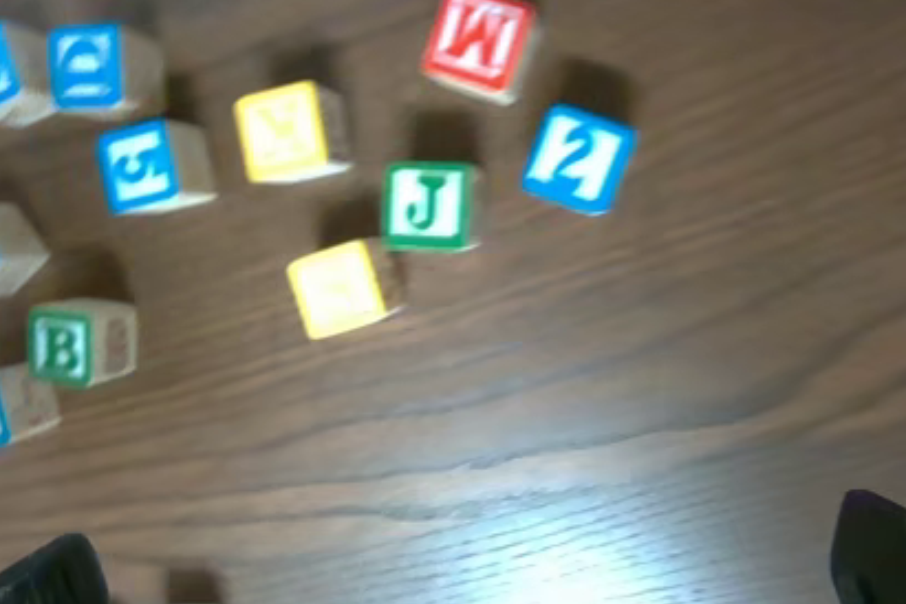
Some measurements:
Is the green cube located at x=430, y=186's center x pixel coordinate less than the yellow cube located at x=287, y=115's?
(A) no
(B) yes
(A) no
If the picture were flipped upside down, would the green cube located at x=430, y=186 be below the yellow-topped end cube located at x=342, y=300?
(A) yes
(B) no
(A) yes
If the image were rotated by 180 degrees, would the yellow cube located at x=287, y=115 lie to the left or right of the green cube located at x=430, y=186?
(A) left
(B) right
(B) right
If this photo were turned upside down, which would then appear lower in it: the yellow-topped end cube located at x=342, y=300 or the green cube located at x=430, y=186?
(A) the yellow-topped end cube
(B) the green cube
(B) the green cube
